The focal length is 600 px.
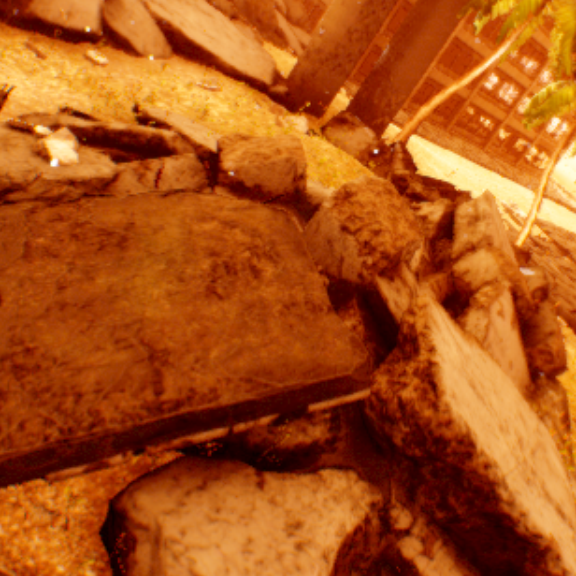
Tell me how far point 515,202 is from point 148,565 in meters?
30.8

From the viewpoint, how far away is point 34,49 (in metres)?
11.7

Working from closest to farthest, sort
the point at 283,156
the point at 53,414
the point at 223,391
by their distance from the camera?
the point at 53,414, the point at 223,391, the point at 283,156

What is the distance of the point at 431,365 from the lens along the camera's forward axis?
568cm

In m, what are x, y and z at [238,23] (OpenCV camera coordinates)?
(-1.74, -9.41, 20.46)

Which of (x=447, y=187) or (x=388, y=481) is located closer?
(x=388, y=481)

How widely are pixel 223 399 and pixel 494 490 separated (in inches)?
108

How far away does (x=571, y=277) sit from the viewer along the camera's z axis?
2538 cm

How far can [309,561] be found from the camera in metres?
4.88

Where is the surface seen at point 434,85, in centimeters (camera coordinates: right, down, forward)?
(955, -1322, 3636)

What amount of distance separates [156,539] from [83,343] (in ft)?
4.80

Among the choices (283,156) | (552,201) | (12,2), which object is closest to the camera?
(283,156)

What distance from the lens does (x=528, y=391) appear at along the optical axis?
33.6 feet

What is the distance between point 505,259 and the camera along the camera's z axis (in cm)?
1095

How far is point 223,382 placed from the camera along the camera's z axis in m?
4.43

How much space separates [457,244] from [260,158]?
5121 mm

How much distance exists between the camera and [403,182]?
1520 cm

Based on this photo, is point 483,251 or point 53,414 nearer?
point 53,414

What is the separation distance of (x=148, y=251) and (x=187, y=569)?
7.69 feet

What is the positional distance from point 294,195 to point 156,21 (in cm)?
952

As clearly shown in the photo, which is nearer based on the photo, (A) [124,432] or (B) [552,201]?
(A) [124,432]

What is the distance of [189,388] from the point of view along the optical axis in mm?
4410

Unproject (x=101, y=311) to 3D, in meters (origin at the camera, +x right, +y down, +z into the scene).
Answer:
(-1.31, 0.11, 4.77)
